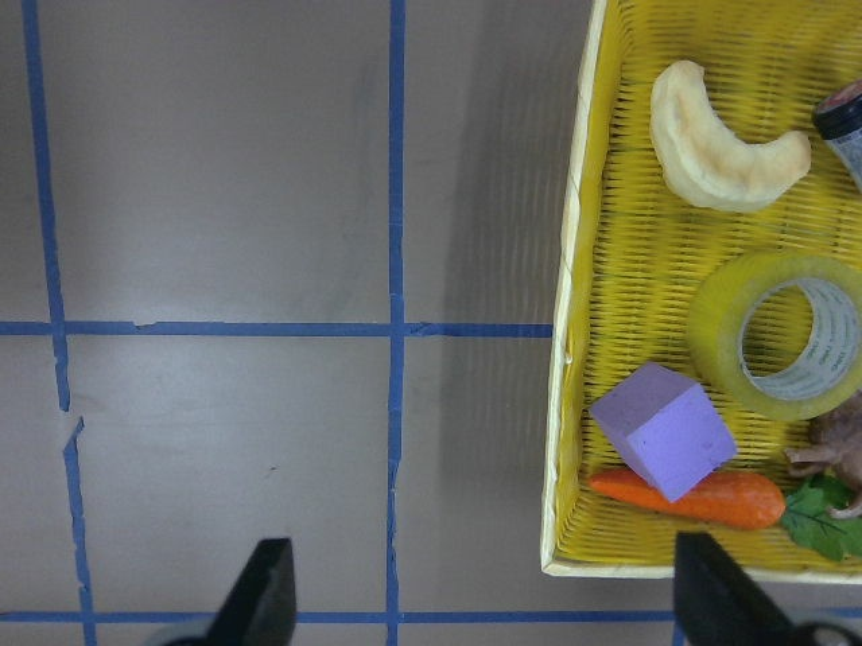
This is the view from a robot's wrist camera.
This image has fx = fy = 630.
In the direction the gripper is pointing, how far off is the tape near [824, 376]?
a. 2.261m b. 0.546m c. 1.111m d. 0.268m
d
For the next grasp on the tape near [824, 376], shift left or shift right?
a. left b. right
b
